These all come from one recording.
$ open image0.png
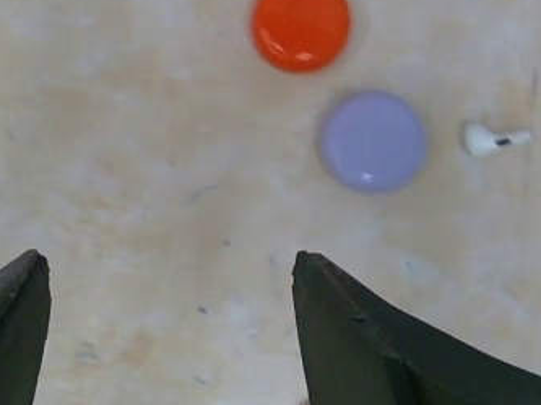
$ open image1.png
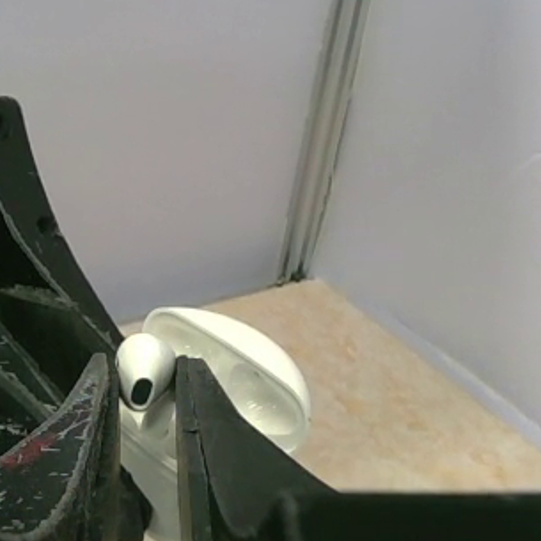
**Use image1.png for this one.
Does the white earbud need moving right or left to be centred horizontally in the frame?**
right

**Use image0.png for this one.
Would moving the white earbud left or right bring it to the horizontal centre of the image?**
left

